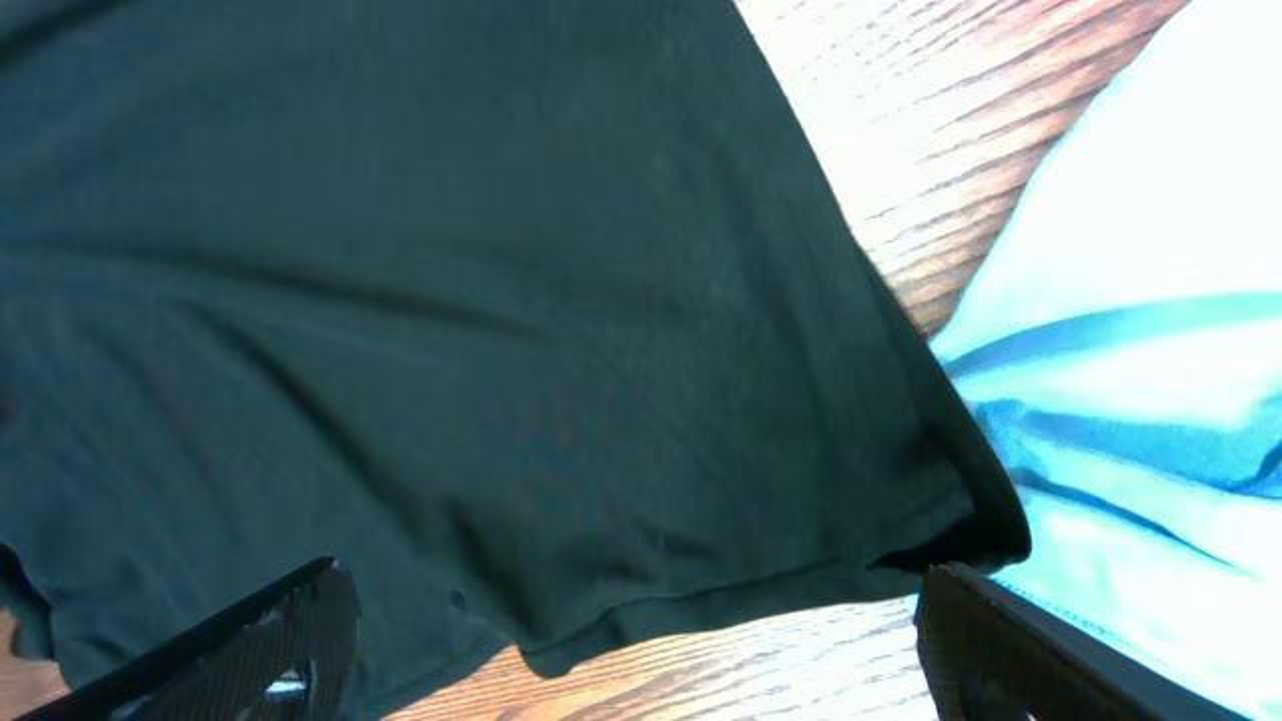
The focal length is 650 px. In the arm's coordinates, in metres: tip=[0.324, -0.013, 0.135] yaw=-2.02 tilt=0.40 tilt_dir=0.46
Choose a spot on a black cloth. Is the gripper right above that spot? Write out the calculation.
Black cloth: at (455, 327)
Spot straight below the gripper: (766, 385)
Offset right in the picture ≈ -0.130 m
Offset up in the picture ≈ 0.013 m
Picture right, in the arm's axes = (cos(yaw), sin(yaw)) = (cos(-2.02), sin(-2.02)) = (-0.434, -0.901)
Picture up, in the arm's axes = (-sin(yaw), cos(yaw)) = (0.901, -0.434)
Move = offset right * picture right + offset up * picture up = -0.130 * (-0.434, -0.901) + 0.013 * (0.901, -0.434) = (0.068, 0.111) m
Goal = tip + move = (0.324, -0.013) + (0.068, 0.111) = (0.392, 0.098) m
Distance to move = sqrt(0.068^2 + 0.111^2) = 0.130 m
Lined up (within 0.02 m)? 0.130 >= 0.02, so no
